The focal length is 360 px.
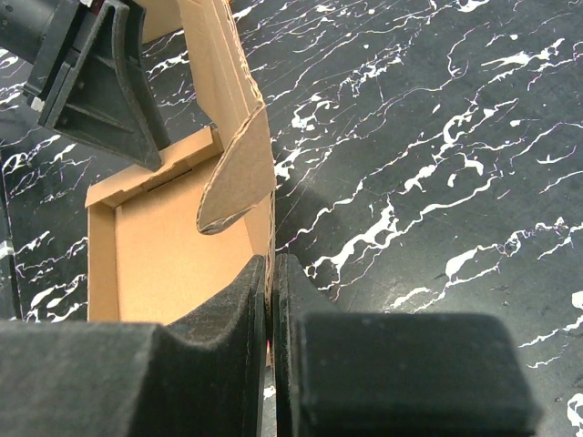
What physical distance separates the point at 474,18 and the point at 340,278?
269mm

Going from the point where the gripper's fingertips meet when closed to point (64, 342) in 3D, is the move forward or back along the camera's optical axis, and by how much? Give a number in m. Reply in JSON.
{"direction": "back", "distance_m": 0.117}

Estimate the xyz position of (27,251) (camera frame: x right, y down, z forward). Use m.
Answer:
(-0.269, 0.030, 0.361)

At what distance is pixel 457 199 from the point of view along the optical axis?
0.261 meters

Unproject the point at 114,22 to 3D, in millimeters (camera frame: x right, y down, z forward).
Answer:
(-114, -128, 227)

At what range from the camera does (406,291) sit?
0.245 meters

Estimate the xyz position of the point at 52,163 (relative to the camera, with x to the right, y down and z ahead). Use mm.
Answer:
(-275, -67, 406)

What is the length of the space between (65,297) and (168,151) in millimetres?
165

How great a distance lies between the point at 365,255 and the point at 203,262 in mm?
124

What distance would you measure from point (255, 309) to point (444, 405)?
8.2 centimetres

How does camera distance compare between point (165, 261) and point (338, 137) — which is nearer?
point (165, 261)

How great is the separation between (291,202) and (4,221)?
332 mm

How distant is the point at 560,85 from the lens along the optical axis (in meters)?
0.275

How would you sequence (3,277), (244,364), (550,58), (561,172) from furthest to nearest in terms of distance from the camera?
(3,277) > (550,58) > (561,172) > (244,364)

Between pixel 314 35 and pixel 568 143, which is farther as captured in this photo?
pixel 314 35

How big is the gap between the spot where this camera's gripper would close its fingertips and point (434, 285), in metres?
0.142

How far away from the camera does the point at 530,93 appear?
0.279 meters

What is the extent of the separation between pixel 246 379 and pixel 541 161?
0.266 meters

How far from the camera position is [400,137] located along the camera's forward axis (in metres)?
0.295

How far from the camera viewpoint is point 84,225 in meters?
0.353

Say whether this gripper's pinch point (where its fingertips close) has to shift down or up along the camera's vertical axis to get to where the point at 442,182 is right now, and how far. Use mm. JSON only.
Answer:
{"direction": "up", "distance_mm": 46}

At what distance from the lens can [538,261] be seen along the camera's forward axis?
0.230 metres

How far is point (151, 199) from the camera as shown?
0.322m

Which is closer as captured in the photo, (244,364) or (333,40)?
(244,364)

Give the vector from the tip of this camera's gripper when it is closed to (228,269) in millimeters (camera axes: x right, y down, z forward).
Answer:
(-40, 19, 122)

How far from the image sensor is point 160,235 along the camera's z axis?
0.302 m

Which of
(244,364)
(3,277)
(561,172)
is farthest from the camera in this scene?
(3,277)
